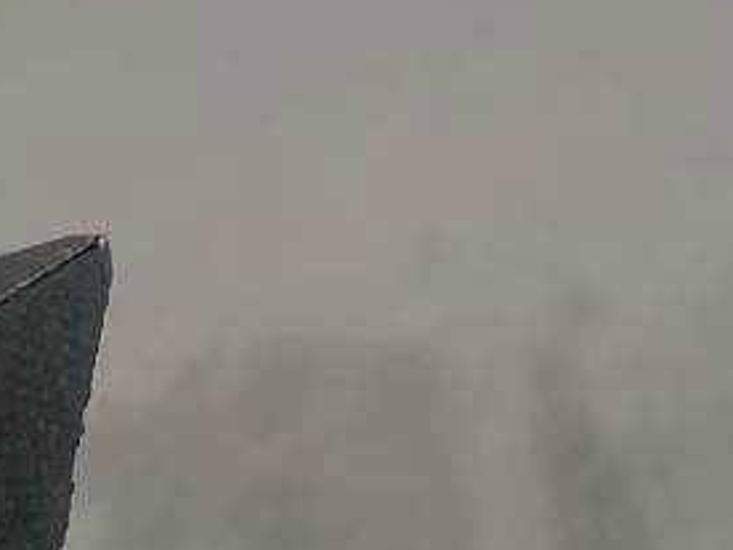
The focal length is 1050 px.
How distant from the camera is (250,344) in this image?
0.804 feet

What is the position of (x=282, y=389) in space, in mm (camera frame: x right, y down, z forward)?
(-18, 25, 234)

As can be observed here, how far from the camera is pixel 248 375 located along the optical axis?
238mm

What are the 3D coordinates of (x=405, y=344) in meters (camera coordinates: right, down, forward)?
(0.009, 0.015, 0.240)

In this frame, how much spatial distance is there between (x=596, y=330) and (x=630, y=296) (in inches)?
0.53

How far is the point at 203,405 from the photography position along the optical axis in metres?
0.23

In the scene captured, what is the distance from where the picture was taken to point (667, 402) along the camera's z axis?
21.9cm

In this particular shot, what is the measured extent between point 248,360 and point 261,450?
0.03m

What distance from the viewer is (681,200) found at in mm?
263

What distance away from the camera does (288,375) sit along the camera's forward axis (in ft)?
0.78

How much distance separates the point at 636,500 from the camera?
0.20 meters

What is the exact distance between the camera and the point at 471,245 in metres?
0.26

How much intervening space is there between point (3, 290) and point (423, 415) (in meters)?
0.15

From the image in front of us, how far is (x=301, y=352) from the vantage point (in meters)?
0.24

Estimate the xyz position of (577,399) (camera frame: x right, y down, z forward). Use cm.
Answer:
(4.4, 2.6, 22.3)
